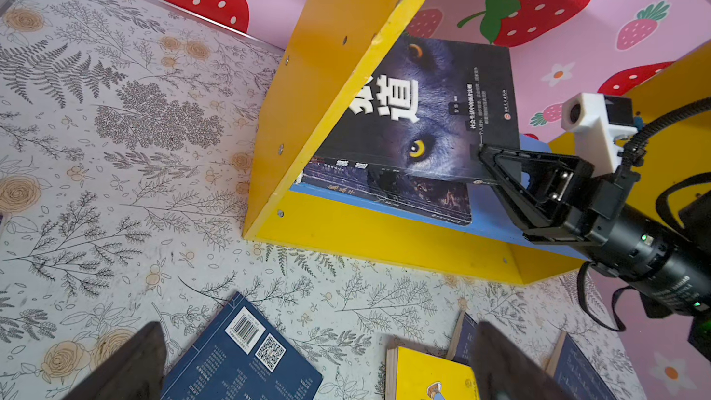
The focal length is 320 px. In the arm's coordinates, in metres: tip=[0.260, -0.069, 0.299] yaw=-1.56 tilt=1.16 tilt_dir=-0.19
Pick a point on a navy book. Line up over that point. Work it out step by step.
Navy book: at (242, 379)
Where the gripper would land: (188, 397)
Offset right in the image: about 0.048 m
Offset up in the image: about 0.013 m
Image right, in the arm's axes = (cos(yaw), sin(yaw)) = (cos(-1.56), sin(-1.56)) = (0.011, -1.000)
Image up, in the arm's axes = (-sin(yaw), cos(yaw)) = (1.000, 0.011)
Move = offset right * image right + offset up * image up = 0.048 * (0.011, -1.000) + 0.013 * (1.000, 0.011) = (0.014, -0.048) m
Target = tip + move = (0.260, -0.069) + (0.014, -0.048) = (0.274, -0.117) m
Distance to move = sqrt(0.014^2 + (-0.048)^2) = 0.050 m
Lined up before moving (within 0.02 m)? 0.050 >= 0.02, so no
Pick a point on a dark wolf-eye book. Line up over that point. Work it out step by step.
Dark wolf-eye book: at (435, 198)
Where the gripper would land: (188, 397)
Offset right in the image: about 0.204 m
Offset up in the image: about 0.161 m
Image right, in the arm's axes = (cos(yaw), sin(yaw)) = (cos(-1.56), sin(-1.56)) = (0.011, -1.000)
Image up, in the arm's axes = (-sin(yaw), cos(yaw)) = (1.000, 0.011)
Move = offset right * image right + offset up * image up = 0.204 * (0.011, -1.000) + 0.161 * (1.000, 0.011) = (0.163, -0.202) m
Target = tip + move = (0.260, -0.069) + (0.163, -0.202) = (0.423, -0.271) m
Distance to move = sqrt(0.163^2 + (-0.202)^2) = 0.260 m
Lined up before moving (within 0.02 m)? 0.260 >= 0.02, so no
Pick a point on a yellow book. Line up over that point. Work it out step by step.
Yellow book: at (431, 391)
Where the gripper would land: (188, 397)
Offset right in the image: about 0.274 m
Offset up in the image: about 0.006 m
Image right, in the arm's axes = (cos(yaw), sin(yaw)) = (cos(-1.56), sin(-1.56)) = (0.011, -1.000)
Image up, in the arm's axes = (-sin(yaw), cos(yaw)) = (1.000, 0.011)
Move = offset right * image right + offset up * image up = 0.274 * (0.011, -1.000) + 0.006 * (1.000, 0.011) = (0.009, -0.274) m
Target = tip + move = (0.260, -0.069) + (0.009, -0.274) = (0.269, -0.343) m
Distance to move = sqrt(0.009^2 + (-0.274)^2) = 0.274 m
Lined up before moving (within 0.02 m)? 0.274 >= 0.02, so no
